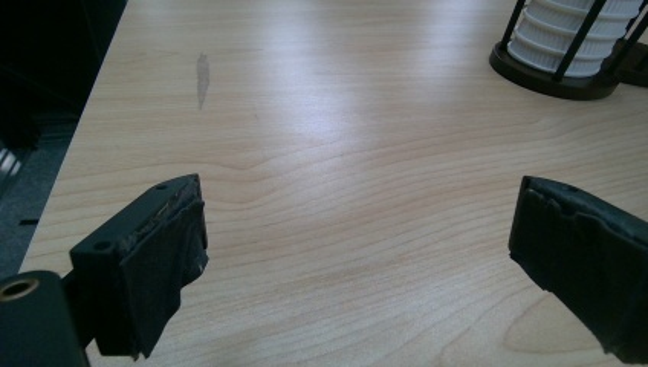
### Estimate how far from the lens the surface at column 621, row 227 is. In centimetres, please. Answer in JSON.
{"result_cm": 6.5}

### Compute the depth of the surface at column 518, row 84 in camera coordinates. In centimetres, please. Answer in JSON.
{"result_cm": 28.9}

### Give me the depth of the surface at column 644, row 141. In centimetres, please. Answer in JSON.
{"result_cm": 23.6}

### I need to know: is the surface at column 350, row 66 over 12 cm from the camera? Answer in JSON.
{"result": true}

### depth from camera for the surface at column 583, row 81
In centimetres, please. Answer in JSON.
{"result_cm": 27.6}

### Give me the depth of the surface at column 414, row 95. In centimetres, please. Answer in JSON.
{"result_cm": 26.1}

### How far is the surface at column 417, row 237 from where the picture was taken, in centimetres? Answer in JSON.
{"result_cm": 15.8}

